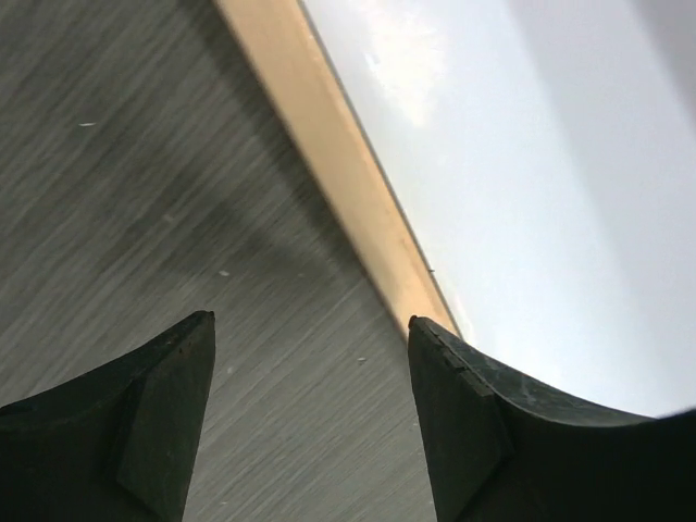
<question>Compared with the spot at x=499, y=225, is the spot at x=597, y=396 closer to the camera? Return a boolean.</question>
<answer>False</answer>
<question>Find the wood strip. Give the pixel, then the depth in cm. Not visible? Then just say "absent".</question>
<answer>x=335, y=152, 15 centimetres</answer>
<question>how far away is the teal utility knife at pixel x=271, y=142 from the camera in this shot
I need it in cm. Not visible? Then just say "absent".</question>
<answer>absent</answer>
